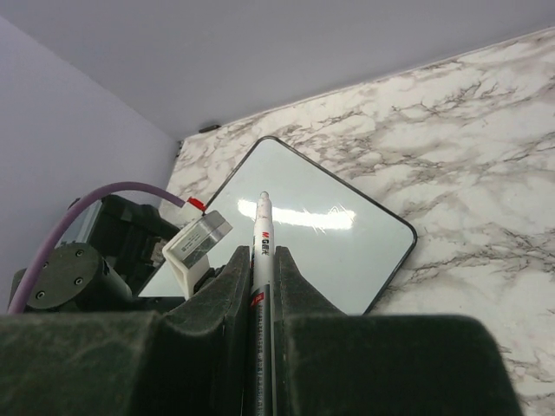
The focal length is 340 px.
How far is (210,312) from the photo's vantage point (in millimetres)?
77

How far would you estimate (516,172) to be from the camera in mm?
476

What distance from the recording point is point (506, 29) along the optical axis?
569 mm

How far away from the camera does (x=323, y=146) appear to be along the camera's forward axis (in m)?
0.708

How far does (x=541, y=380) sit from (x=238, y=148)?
725 mm

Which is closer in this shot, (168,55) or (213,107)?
(168,55)

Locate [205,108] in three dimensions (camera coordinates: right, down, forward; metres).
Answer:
(-0.204, -0.276, 0.929)

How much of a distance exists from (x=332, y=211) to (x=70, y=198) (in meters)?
0.665

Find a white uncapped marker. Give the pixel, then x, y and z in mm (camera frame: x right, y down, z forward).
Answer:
(263, 221), at (-8, 5, 162)

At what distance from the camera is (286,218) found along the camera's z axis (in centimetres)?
53.4

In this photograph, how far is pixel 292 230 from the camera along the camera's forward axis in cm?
52.8

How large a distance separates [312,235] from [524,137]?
0.340 meters

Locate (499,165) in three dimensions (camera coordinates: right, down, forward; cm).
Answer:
(32.0, -6.4, 49.3)

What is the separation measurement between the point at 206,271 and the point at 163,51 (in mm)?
654

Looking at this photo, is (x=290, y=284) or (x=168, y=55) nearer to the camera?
(x=290, y=284)

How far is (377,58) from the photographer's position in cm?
67.5

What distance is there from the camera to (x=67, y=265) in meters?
0.256

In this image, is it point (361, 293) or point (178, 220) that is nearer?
point (361, 293)
